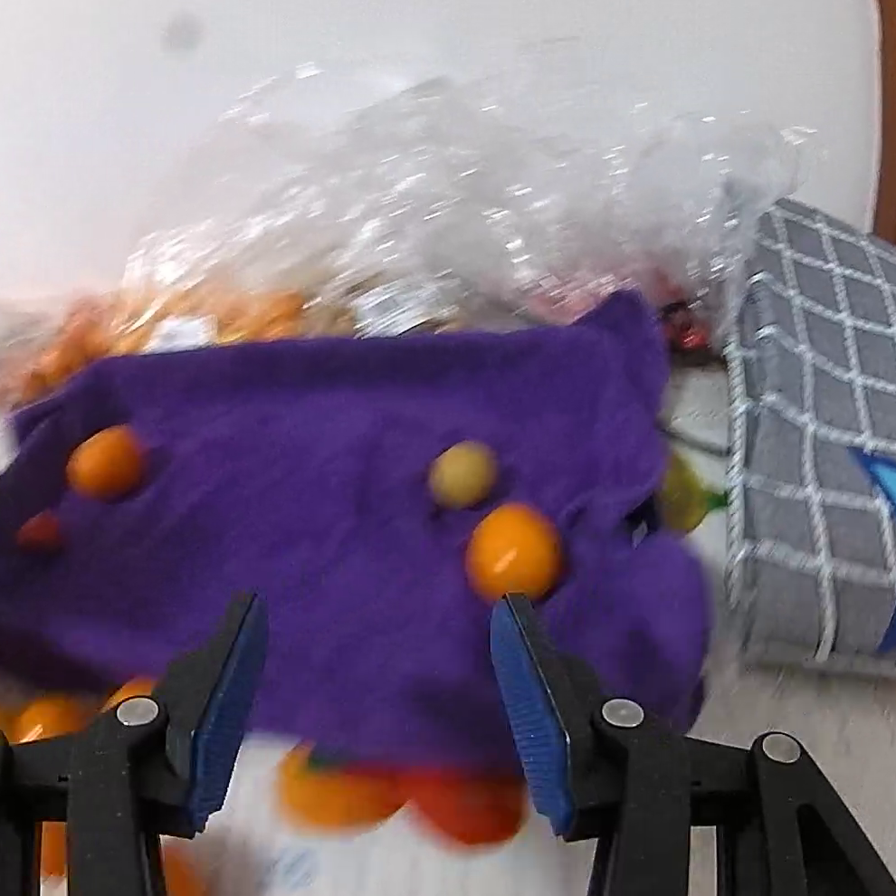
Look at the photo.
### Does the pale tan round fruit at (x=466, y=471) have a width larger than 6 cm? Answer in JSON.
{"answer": false}

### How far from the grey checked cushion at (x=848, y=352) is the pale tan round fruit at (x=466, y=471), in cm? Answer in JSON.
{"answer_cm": 23.3}

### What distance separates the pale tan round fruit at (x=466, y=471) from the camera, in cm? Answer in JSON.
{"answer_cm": 23.3}

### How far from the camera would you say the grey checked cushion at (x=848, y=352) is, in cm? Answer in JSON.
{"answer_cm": 22.3}

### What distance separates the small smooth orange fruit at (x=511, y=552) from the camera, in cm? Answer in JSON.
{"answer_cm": 19.0}

